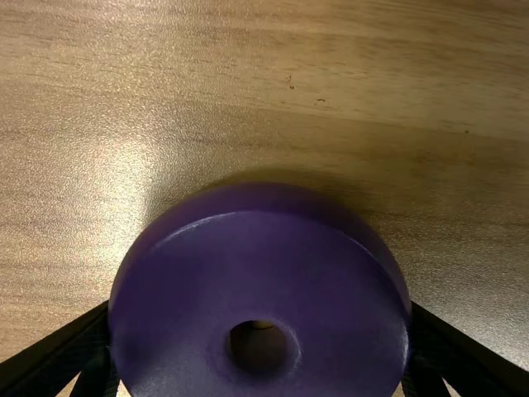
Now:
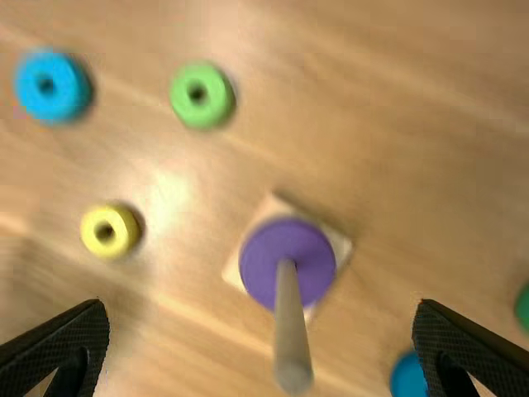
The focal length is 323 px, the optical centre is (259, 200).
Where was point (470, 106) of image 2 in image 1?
[245, 88]
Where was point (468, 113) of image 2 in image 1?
[246, 115]
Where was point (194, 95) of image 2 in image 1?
out of view
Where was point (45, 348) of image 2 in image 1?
on the gripper
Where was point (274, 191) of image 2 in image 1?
out of view
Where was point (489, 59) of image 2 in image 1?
out of view
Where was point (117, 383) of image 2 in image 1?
out of view
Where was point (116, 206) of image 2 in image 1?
out of view
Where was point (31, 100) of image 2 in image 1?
out of view
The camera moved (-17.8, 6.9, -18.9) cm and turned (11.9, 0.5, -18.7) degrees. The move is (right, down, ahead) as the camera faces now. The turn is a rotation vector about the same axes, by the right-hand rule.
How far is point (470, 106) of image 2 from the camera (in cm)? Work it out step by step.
Same point in image 1: (245, 88)
Lens distortion: small
With the camera's turn undone = (245, 88) rotated by (-11.9, -0.5, 18.7) degrees = (267, 159)
Shift in x = 267 − 470 = -203 px
Pixels from centre = 267 − 259 = 8 px
Depth = (focal length × move right − pixels from centre × move ahead) ÷ shift = (323 × (-17.8) − 8 × (-18.9)) ÷ (-203) = (-5749.4 − (-151.2)) ÷ (-203) = -5598.2 ÷ (-203) = 27.6 cm
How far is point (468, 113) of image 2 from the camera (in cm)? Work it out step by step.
Same point in image 1: (246, 115)
Lens distortion: small
With the camera's turn undone = (246, 115) rotated by (-11.9, -0.5, 18.7) degrees = (260, 183)
Shift in x = 260 − 468 = -208 px
Pixels from centre = 260 − 259 = 1 px
Depth = (focal length × move right − pixels from centre × move ahead) ÷ shift = (323 × (-17.8) − 1 × (-18.9)) ÷ (-208) = (-5749.4 − (-18.9)) ÷ (-208) = -5730.5 ÷ (-208) = 27.6 cm
